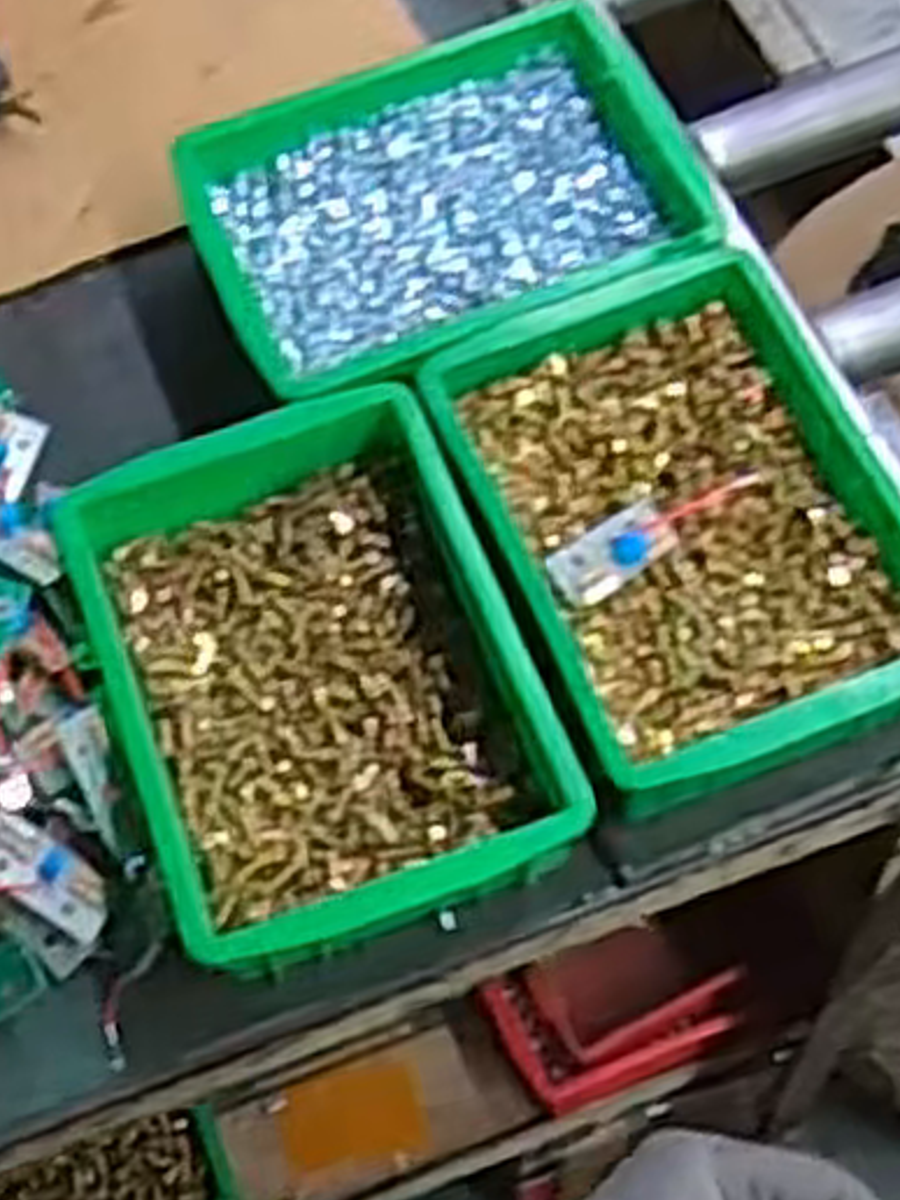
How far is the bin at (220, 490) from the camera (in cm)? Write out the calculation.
Endpoints: (238, 424), (405, 924)
True span ≈ 24.0 cm
Apparent span = √((405 - 238)² + (924 - 424)²) = 527 px
Focal length ≈ 1740 px
Depth = focal length × true span / apparent span = 1740 × 24.0 / 527 = 79.2 cm
